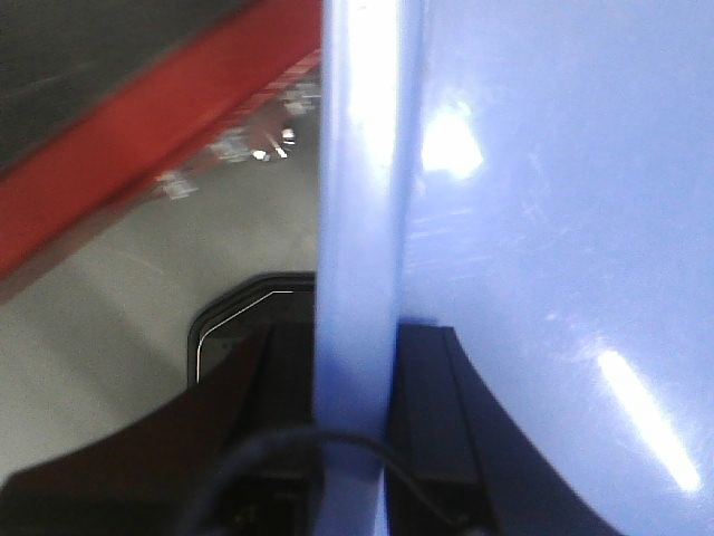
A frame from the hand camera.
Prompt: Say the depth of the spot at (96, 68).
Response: 258 millimetres

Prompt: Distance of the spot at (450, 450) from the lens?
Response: 74 millimetres

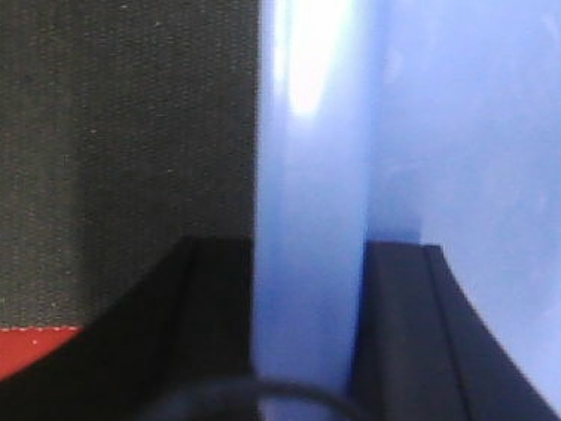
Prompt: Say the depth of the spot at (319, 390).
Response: 92 millimetres

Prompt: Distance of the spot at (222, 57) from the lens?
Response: 201 millimetres

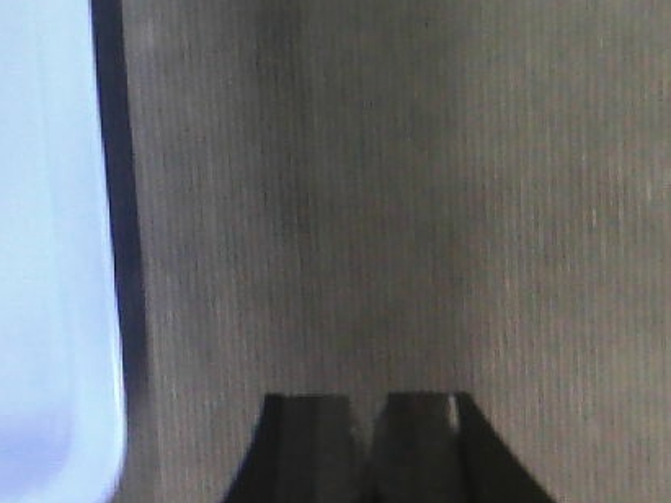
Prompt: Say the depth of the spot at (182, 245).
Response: 229 millimetres

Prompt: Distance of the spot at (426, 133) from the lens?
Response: 221 millimetres

